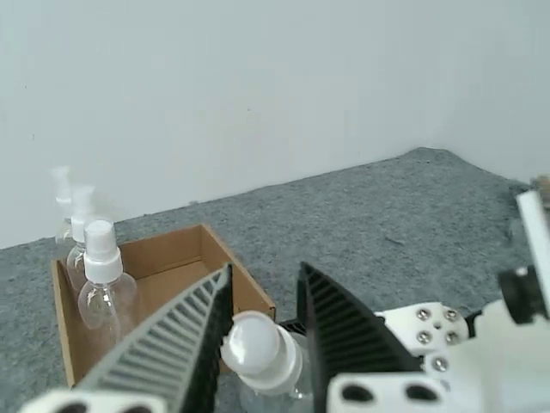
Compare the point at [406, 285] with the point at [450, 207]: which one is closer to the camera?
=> point at [406, 285]
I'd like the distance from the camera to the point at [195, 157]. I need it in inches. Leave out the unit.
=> 23.1
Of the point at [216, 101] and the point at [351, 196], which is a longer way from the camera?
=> point at [351, 196]
